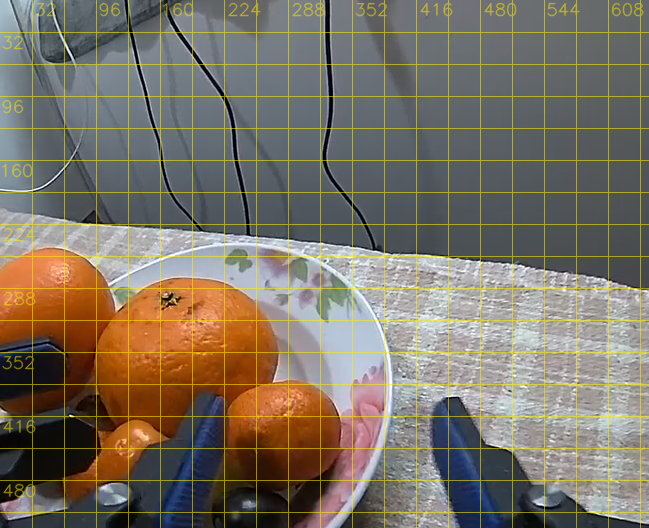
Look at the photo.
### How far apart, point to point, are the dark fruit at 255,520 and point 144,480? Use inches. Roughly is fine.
approximately 2 inches

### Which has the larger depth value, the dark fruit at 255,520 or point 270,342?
point 270,342

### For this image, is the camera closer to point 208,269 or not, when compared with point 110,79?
yes

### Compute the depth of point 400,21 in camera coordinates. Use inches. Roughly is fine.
approximately 13 inches

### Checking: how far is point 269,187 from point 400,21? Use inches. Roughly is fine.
approximately 10 inches

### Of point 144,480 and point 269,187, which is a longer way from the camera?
point 269,187

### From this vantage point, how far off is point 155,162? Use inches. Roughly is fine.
approximately 22 inches

